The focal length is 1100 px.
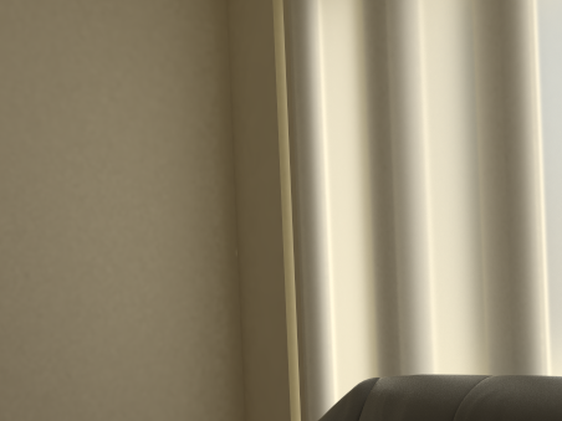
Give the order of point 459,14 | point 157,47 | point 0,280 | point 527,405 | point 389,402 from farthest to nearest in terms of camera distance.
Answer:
point 157,47
point 0,280
point 459,14
point 389,402
point 527,405

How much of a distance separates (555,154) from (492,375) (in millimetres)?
713

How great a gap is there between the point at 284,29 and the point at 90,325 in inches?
57.0

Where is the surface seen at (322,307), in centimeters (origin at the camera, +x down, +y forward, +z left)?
(39, 437, -17)

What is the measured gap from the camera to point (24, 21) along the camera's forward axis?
438 cm

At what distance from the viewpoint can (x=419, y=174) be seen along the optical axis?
3906mm

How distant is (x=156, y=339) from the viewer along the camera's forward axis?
15.2 feet

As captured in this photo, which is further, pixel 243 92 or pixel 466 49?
pixel 243 92

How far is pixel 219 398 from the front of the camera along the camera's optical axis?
4.79m

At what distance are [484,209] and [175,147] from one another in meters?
1.59

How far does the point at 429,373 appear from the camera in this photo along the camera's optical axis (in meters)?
3.87

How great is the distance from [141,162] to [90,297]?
0.61m

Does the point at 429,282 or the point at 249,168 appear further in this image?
the point at 249,168

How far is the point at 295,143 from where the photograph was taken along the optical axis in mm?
4503

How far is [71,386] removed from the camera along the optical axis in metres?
4.39

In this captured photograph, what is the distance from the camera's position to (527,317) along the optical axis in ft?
11.5

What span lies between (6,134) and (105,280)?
69cm

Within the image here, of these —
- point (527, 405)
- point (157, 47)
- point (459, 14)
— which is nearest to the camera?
point (527, 405)

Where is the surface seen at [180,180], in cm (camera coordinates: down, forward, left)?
(-13, 475, 43)

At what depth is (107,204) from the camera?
14.9 feet

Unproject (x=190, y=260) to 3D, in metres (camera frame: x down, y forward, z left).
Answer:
(0.22, 4.75, 0.39)

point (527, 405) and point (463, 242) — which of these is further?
point (463, 242)

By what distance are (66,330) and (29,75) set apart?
39.9 inches
